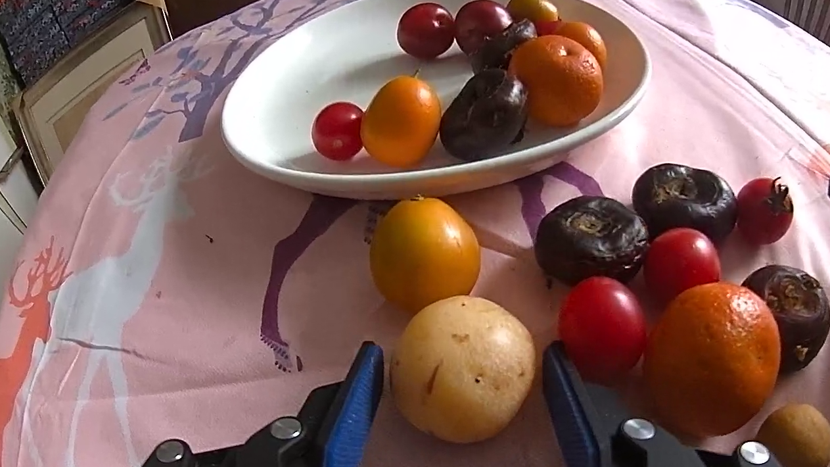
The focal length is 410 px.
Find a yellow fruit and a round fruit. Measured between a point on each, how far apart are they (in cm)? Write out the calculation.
Yellow fruit: pixel (422, 248), depth ~ 12.3 cm
Round fruit: pixel (711, 364), depth ~ 8.6 cm
Difference across the image ~ 8.1 cm
Depth difference = 12.3 - 8.6 = 3.7 cm
Distance = sqrt(difference across the image**2 + depth difference**2) = sqrt(8.1**2 + 3.7**2) = 8.9 cm
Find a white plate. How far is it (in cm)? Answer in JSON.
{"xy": [342, 54], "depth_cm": 27.0}
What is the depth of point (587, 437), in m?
0.077
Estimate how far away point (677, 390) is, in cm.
9.3
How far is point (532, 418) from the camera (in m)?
0.116
